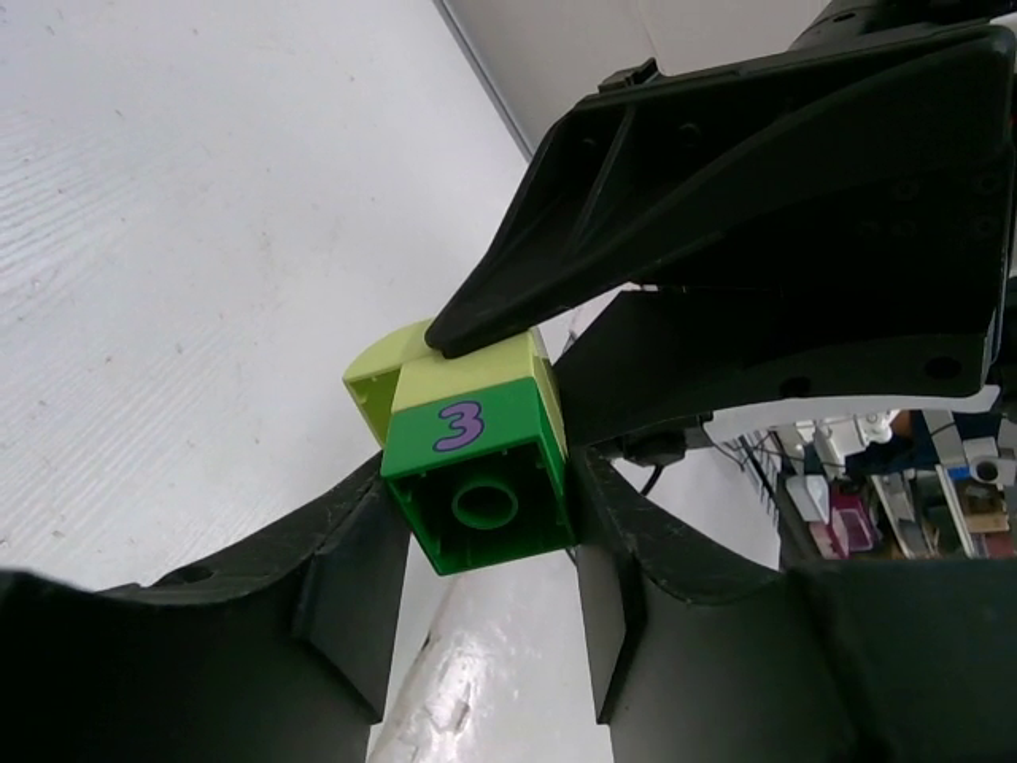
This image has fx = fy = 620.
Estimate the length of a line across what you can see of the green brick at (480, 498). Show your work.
Real size ≈ 3.7 cm
Opposite edges: (455, 396), (496, 562)
Size in the image = √((496 - 455)² + (562 - 396)²) = 171 px
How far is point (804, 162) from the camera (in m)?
0.125
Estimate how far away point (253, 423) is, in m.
0.351
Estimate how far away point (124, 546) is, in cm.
28.5
